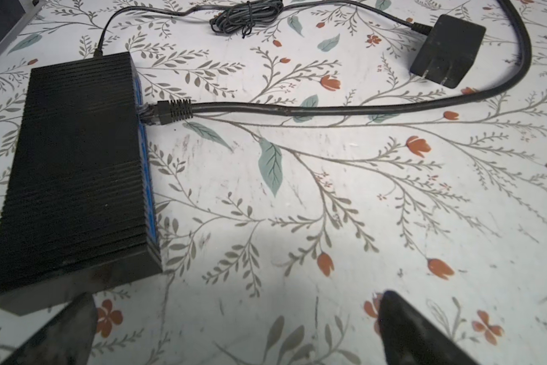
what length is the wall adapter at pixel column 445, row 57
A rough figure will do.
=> 2 in.
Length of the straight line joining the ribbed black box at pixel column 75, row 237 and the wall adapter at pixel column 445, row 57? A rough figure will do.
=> 10 in.
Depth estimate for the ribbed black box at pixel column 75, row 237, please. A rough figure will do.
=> 5 in.
